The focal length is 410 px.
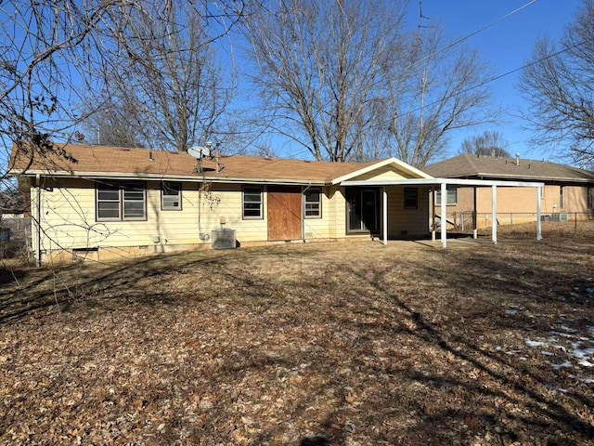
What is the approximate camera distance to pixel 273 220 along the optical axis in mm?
14570

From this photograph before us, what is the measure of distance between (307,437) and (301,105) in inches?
977

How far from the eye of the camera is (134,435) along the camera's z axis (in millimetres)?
2955

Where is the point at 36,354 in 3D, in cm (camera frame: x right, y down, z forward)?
(-286, 144, 454)

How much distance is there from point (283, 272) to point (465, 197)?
60.6 ft

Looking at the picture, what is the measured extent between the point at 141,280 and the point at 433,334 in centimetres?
597

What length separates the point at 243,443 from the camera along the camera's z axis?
2.85m

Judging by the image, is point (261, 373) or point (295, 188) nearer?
point (261, 373)

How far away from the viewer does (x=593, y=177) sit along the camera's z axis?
2847 centimetres

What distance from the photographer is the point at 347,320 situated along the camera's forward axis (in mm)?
5664

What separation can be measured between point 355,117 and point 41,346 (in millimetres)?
23625

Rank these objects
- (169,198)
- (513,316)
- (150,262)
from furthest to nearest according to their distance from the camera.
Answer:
(169,198) → (150,262) → (513,316)

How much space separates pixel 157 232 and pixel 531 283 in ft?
32.9

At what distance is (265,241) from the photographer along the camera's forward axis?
1442 centimetres

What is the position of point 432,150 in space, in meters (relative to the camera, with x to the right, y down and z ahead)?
(9.97, -5.34, 30.34)

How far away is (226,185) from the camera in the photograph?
44.9ft

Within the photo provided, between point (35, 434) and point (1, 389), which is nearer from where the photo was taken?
point (35, 434)

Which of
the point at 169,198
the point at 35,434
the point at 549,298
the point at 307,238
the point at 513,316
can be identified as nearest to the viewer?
the point at 35,434

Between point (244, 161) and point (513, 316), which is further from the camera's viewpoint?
point (244, 161)

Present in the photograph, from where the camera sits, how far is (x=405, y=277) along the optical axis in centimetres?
859

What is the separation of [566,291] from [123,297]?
7695mm

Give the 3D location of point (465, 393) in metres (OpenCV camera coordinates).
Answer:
(1.43, 1.44, 3.51)

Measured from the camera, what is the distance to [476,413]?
10.4ft
